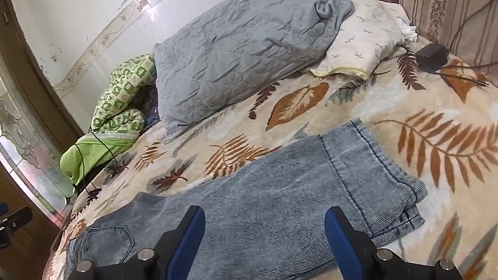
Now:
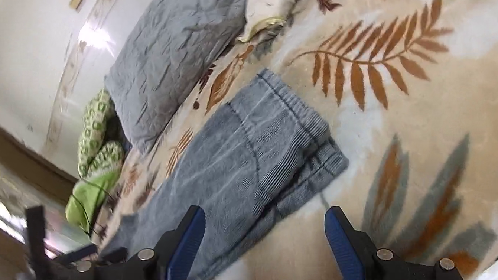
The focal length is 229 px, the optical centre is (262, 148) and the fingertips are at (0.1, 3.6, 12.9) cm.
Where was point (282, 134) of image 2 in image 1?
[376, 185]
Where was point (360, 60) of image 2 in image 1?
[439, 148]
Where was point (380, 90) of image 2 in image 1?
[451, 177]
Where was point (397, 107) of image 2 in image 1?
[461, 193]
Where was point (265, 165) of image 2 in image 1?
[365, 207]
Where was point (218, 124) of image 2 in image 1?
[303, 152]
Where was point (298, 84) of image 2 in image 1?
[383, 145]
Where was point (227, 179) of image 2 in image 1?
[319, 207]
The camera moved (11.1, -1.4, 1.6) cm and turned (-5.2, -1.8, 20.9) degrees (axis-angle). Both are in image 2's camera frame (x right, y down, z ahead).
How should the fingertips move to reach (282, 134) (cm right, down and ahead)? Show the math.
In image 1: (376, 185)
Lens distortion: too large to triangulate
Estimated depth ~ 19.5 cm
Right of the camera = (x - centre x) * depth / focal length = (282 - 262) * 19.5 / 229 = 1.7 cm
Down from the camera = (y - centre y) * depth / focal length = (134 - 148) * 19.5 / 229 = -1.2 cm
From the fingertips = (right, down, depth) - fingertips = (1.7, -1.2, 19.5) - (0.1, 3.6, 12.9) = (1.6, -4.8, 6.6) cm
Would closing now pinch that exact spot? no
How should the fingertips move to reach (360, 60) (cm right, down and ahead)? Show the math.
In image 1: (439, 148)
Lens distortion: too large to triangulate
Estimated depth ~ 18.7 cm
Right of the camera ~ 9.0 cm
Down from the camera ~ -8.1 cm
From the fingertips = (right, down, depth) - fingertips = (9.0, -8.1, 18.7) - (0.1, 3.6, 12.9) = (8.9, -11.7, 5.8) cm
Would closing now pinch that exact spot? no
